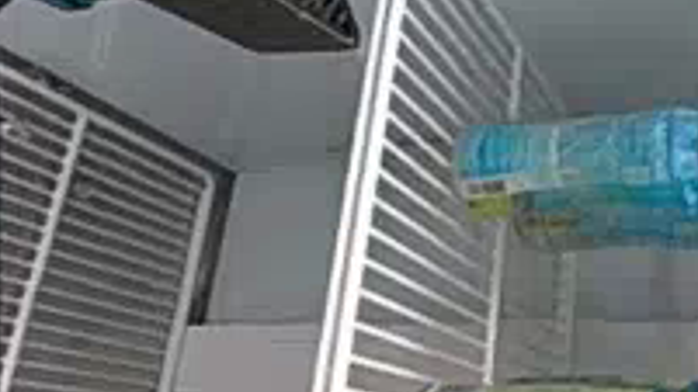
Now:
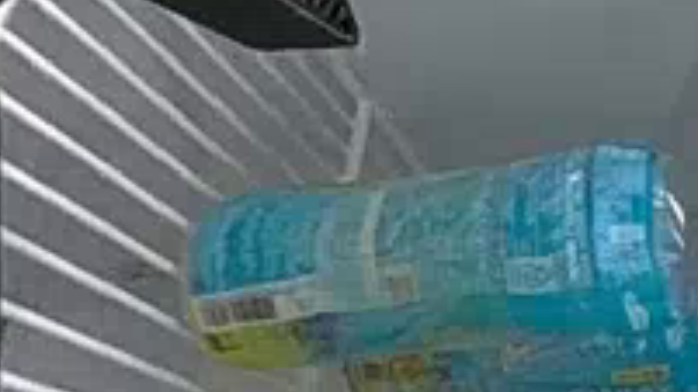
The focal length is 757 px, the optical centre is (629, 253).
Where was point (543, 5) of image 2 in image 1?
out of view
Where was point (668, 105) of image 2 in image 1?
out of view
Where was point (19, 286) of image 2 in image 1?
[393, 174]
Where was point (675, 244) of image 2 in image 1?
out of view
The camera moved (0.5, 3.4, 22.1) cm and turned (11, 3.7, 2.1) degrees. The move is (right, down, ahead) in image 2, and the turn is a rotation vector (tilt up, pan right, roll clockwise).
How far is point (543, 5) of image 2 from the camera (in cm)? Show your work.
Match in image 1: out of view, so can't triangulate
Depth ≈ 34.2 cm
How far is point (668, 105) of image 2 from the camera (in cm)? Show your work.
Match in image 1: out of view, so can't triangulate
Depth ≈ 40.6 cm
